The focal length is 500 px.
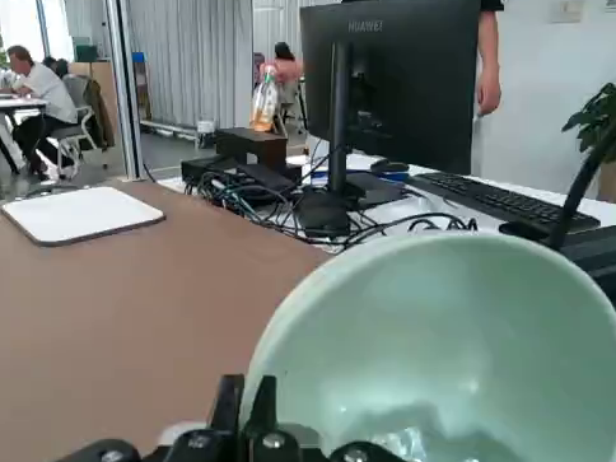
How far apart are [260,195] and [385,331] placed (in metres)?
0.872

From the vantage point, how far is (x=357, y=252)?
6.13 inches

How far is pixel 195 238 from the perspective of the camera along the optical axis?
0.845 m

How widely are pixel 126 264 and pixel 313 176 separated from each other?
0.650m

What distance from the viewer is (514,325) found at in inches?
6.98

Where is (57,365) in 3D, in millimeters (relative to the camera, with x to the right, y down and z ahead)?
(-256, 138, 486)

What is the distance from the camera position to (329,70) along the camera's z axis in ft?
3.656

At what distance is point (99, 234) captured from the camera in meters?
0.851

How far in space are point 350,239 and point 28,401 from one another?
1.868 feet

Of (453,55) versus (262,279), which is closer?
(262,279)

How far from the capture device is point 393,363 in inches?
7.71

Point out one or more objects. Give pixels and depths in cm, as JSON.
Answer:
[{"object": "small pale green bowl", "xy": [441, 358], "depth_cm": 19.5}]

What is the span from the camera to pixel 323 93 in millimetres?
1151

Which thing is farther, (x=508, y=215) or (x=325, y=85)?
(x=325, y=85)

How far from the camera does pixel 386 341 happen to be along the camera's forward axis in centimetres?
19.0

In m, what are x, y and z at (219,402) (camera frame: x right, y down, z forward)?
(-0.024, 0.046, 0.129)

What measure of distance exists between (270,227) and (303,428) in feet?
2.458

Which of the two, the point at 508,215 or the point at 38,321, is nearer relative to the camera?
the point at 38,321
